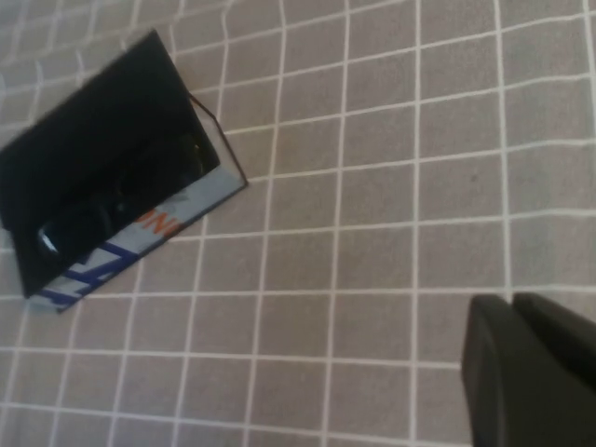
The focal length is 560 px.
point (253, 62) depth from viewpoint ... 17.3in
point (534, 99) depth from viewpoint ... 13.1in
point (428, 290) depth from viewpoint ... 12.7in
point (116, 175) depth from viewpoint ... 15.4in
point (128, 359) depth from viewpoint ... 15.5in
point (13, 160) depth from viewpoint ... 17.4in
